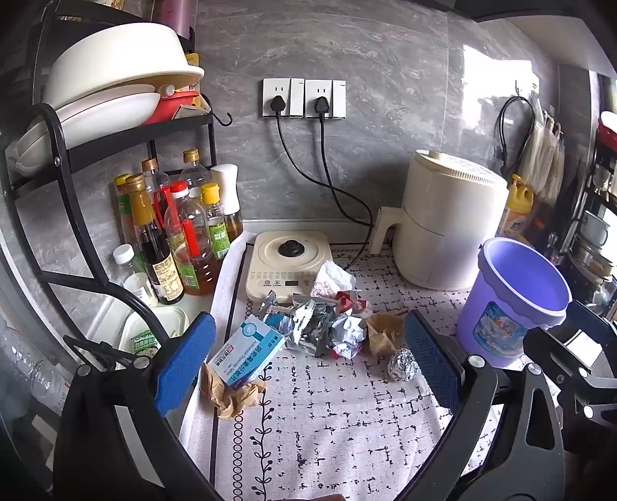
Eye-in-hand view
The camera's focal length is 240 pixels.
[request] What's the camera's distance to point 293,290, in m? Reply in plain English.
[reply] The distance between the lens and point 293,290 is 0.417 metres.
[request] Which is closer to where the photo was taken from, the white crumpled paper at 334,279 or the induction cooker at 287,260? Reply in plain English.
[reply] For the white crumpled paper at 334,279 versus the induction cooker at 287,260, closer to the camera is the white crumpled paper.
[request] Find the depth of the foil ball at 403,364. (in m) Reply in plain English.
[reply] In this image, the depth of the foil ball at 403,364 is roughly 0.286 metres.
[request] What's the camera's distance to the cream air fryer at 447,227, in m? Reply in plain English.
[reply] Along the camera's viewing axis, the cream air fryer at 447,227 is 0.366 metres out.
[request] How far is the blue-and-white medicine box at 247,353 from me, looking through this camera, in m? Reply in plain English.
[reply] The camera is separated from the blue-and-white medicine box at 247,353 by 0.294 metres.
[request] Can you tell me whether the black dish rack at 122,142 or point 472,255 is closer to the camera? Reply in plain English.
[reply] Weighing the black dish rack at 122,142 against point 472,255 for camera distance, the nearer is the black dish rack at 122,142.
